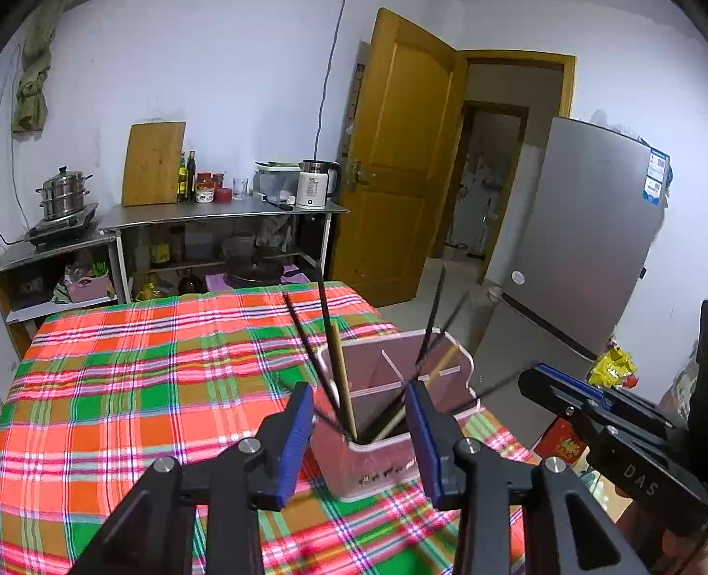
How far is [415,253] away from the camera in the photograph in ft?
6.84

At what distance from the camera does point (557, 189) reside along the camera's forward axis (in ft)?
2.73

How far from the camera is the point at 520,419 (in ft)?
3.39

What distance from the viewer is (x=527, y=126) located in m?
2.19

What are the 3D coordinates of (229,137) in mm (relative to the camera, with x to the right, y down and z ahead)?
(-662, -820, 1346)

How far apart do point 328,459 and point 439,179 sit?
6.423 feet

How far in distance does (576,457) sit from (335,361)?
1341mm

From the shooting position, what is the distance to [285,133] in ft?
4.96

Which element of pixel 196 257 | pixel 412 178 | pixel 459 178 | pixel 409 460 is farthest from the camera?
pixel 459 178

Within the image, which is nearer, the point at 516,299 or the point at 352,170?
the point at 516,299

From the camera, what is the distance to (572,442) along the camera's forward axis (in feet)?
2.88

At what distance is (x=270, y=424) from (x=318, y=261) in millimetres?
1516

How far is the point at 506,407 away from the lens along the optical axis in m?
1.09

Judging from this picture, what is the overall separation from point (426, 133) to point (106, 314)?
1817mm

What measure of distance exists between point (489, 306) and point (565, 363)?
5.494 feet

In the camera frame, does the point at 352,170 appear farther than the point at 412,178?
No

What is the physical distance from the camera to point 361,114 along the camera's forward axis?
4.446ft

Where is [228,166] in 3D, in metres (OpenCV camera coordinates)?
(-0.677, -0.674, 1.415)

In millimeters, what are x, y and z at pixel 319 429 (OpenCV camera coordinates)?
(-35, 143, 273)

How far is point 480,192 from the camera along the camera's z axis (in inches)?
138.39

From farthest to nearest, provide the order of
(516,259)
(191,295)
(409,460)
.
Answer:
(516,259) > (191,295) > (409,460)

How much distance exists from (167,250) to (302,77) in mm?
1214

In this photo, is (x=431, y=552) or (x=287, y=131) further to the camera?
(x=287, y=131)
